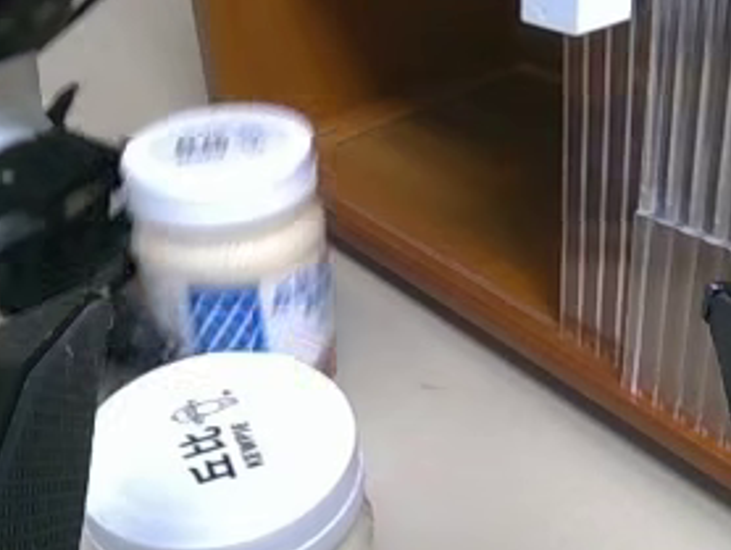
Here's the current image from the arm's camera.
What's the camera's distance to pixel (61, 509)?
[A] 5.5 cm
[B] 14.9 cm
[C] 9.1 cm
C
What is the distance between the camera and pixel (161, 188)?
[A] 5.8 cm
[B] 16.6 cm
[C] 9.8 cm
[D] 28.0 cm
D
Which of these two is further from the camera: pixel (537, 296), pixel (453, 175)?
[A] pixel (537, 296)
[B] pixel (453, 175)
B
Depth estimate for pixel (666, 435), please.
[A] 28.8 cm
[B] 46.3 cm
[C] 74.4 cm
A
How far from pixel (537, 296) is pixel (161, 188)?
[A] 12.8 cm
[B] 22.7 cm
A
